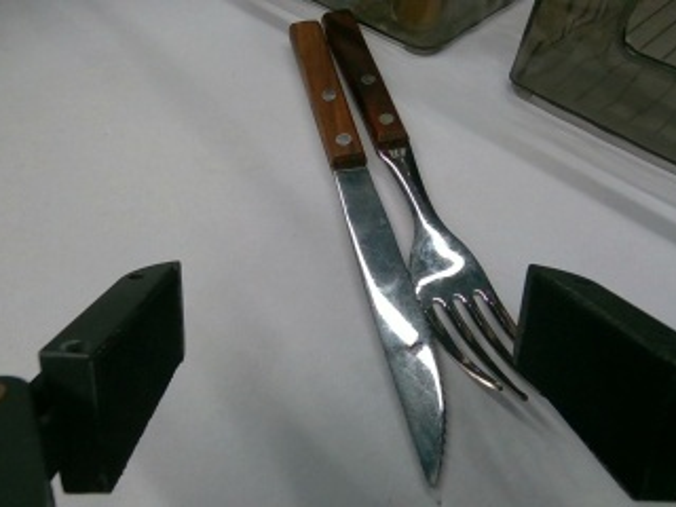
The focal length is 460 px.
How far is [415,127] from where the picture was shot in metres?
0.19

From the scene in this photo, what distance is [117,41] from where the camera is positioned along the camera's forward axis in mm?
235

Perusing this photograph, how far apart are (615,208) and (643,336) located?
0.11 meters

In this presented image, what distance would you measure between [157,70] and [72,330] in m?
0.19

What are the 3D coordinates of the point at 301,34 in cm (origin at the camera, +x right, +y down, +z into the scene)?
(-1.7, -10.1, 21.1)

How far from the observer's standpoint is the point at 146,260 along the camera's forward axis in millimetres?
151

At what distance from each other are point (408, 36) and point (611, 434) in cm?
19.2

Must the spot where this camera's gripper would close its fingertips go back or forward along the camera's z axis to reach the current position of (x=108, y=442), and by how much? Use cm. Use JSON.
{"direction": "back", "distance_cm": 5.1}

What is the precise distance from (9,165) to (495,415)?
20.2 centimetres

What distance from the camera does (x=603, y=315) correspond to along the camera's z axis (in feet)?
0.24

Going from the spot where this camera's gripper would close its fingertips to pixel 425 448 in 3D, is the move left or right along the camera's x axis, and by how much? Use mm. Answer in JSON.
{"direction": "right", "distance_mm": 21}

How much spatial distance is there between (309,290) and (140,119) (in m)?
0.12

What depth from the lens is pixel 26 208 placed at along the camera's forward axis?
167 mm

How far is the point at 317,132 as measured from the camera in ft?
0.61

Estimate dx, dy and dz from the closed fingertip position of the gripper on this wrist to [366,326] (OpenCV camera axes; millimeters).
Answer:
(8, 15, 23)

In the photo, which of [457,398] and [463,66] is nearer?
[457,398]

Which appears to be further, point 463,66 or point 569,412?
point 463,66

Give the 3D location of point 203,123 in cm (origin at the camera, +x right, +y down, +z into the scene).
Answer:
(-5.7, -5.6, 19.2)

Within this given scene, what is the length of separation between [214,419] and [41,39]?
24.1 centimetres

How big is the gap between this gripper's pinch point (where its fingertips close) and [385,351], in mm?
30

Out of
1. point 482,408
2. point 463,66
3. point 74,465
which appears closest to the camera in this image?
point 74,465

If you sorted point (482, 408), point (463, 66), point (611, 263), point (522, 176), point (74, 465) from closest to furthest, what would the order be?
point (74, 465) → point (482, 408) → point (611, 263) → point (522, 176) → point (463, 66)

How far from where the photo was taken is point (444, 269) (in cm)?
14.5

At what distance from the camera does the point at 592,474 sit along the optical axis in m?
0.11

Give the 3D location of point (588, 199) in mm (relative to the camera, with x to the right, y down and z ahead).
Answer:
(85, -18, 163)

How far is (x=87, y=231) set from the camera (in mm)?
159

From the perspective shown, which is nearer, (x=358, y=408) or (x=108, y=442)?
(x=108, y=442)
